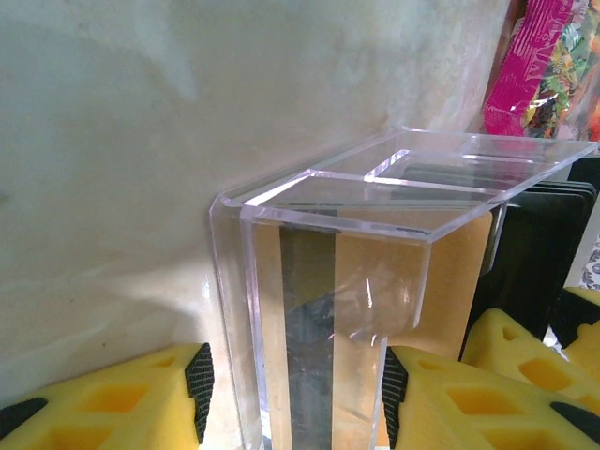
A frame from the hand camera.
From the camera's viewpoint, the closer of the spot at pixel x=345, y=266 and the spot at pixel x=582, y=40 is the spot at pixel x=345, y=266.
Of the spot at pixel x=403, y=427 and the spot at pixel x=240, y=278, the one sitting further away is the spot at pixel x=240, y=278.
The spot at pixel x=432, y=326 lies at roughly 98 millimetres from the camera.
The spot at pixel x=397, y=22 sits 127 millimetres from the camera.
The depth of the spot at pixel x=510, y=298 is 116 millimetres.
